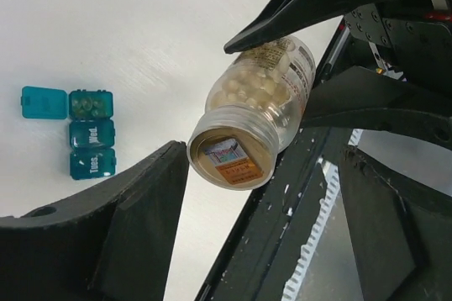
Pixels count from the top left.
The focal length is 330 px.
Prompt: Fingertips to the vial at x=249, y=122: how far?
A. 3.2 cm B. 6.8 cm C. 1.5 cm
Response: C

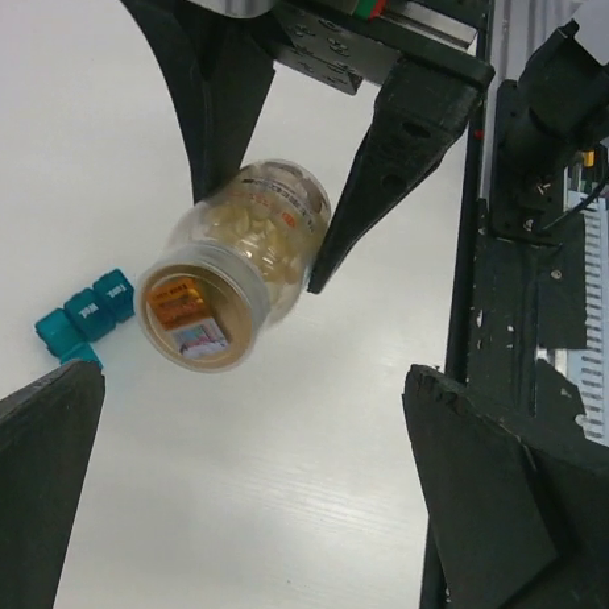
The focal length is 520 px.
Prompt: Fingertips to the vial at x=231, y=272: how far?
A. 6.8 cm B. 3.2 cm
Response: B

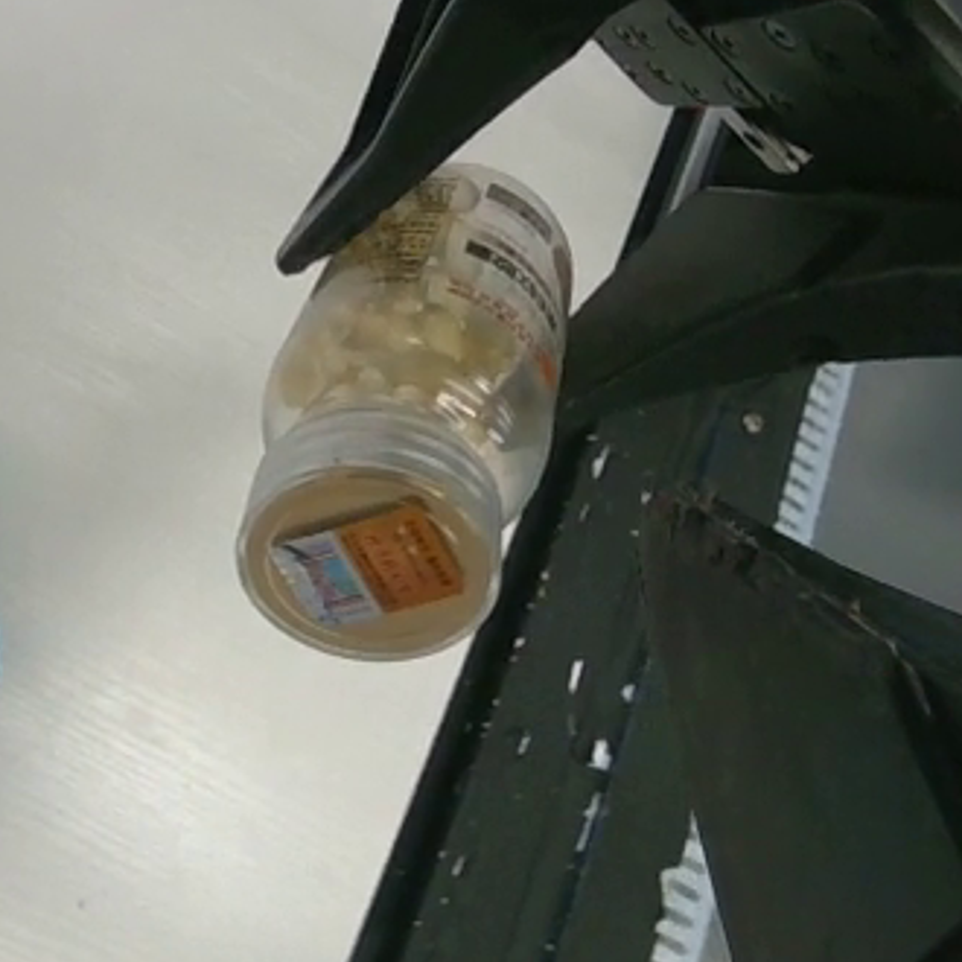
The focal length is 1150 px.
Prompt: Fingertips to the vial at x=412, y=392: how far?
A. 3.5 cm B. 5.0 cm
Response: A

